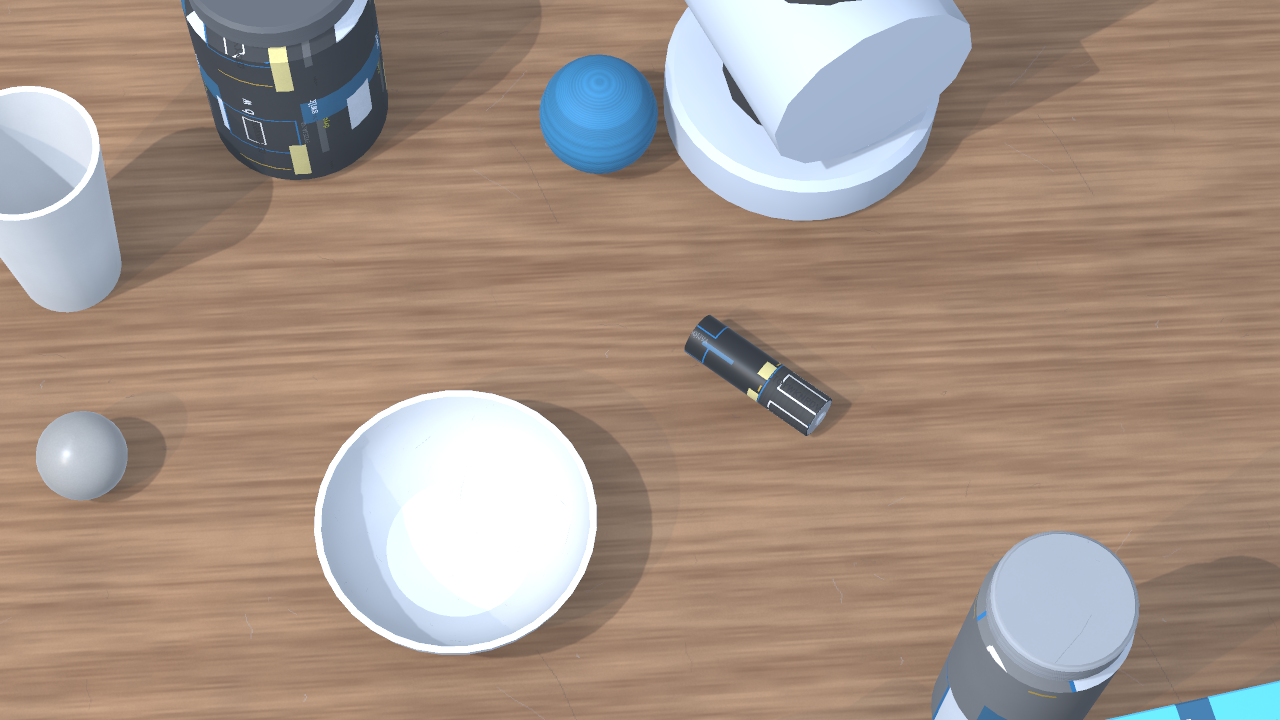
**Question:** Estimate the distance between the camera and the ball @ (598,114).
**Answer:** 1.044 metres.

**Question:** distance between the battery @ (758,375) and the cup @ (38,175)?
**Answer:** 0.343 metres.

**Question:** If I'm looking through this camera, how far away is the battery @ (758,375)?
**Answer:** 1.024 metres.

